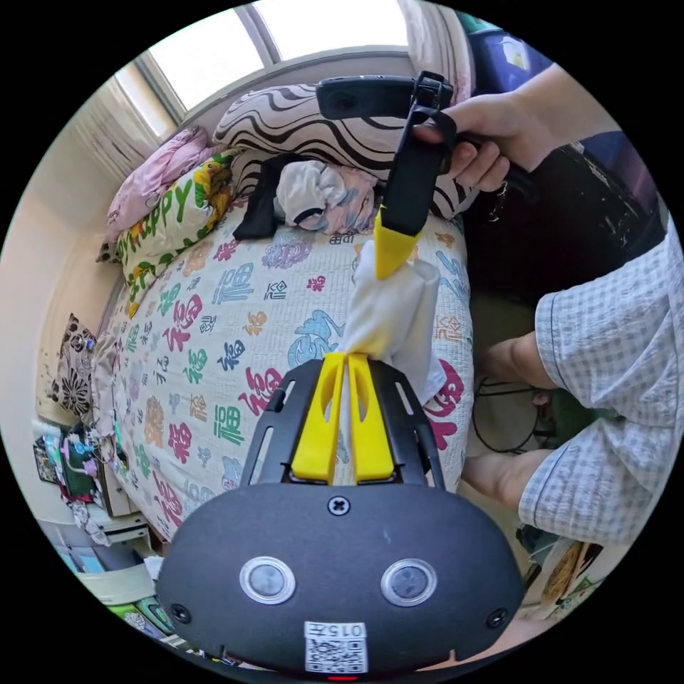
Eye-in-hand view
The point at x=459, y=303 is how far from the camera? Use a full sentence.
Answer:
Seen from the camera, the point at x=459, y=303 lies at a depth of 39.6cm.
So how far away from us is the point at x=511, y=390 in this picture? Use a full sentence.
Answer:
The distance between the lens and the point at x=511, y=390 is 76.6cm.
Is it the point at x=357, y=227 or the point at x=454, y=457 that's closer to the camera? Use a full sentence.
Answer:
Of the point at x=357, y=227 and the point at x=454, y=457, the shallower in depth is the point at x=454, y=457.
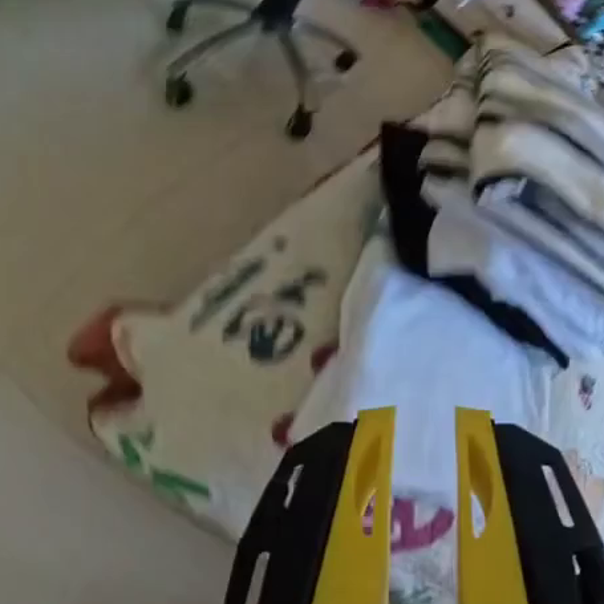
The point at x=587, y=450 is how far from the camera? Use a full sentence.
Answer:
Seen from the camera, the point at x=587, y=450 lies at a depth of 35.8cm.
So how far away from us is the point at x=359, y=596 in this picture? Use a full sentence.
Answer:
The distance between the lens and the point at x=359, y=596 is 5.4cm.
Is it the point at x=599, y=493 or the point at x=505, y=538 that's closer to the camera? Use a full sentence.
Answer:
Of the point at x=599, y=493 and the point at x=505, y=538, the shallower in depth is the point at x=505, y=538.
